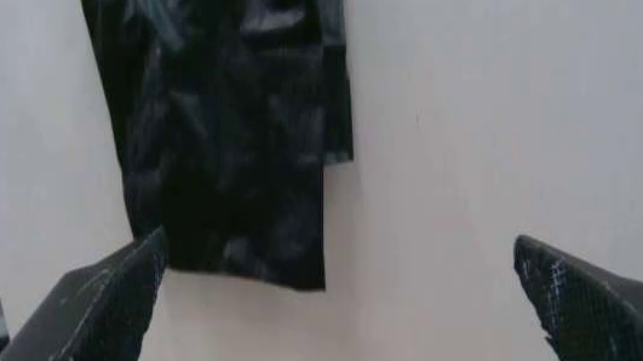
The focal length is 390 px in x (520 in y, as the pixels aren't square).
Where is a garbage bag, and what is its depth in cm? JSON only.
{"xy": [218, 36], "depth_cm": 49.4}
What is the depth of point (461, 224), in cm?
53.8
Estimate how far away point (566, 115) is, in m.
0.481
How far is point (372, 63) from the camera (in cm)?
51.7
